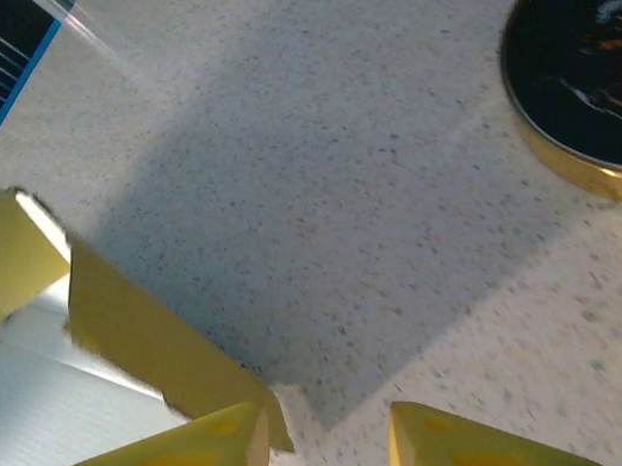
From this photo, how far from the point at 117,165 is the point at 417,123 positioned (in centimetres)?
27.2

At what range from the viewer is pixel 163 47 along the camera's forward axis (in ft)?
1.484

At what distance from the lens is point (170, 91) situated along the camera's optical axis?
1.336ft

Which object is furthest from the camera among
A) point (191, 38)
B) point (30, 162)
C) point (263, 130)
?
point (30, 162)

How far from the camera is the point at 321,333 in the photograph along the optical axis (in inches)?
8.67

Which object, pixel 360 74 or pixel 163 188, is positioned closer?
pixel 360 74

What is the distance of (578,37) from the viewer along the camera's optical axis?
0.191 m

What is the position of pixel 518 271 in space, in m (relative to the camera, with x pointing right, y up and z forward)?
(0.083, -0.015, 0.183)

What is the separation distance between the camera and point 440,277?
0.200 metres

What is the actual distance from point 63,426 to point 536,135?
31.6 cm

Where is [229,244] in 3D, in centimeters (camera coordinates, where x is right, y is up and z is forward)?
(-4.9, -0.7, 28.2)

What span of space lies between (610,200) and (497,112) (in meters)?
0.068

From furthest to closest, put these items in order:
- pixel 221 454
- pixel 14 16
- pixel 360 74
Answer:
1. pixel 14 16
2. pixel 360 74
3. pixel 221 454

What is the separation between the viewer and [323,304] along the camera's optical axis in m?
0.226

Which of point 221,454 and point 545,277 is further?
point 545,277

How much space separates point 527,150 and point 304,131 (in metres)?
0.133

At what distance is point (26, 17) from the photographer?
705 mm

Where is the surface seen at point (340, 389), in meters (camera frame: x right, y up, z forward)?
(0.013, -0.069, 0.202)

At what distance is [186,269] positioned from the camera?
0.294 m

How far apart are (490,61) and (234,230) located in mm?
168

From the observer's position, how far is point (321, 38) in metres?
0.321

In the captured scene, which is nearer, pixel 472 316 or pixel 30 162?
pixel 472 316

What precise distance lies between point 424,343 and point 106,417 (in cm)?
20.0
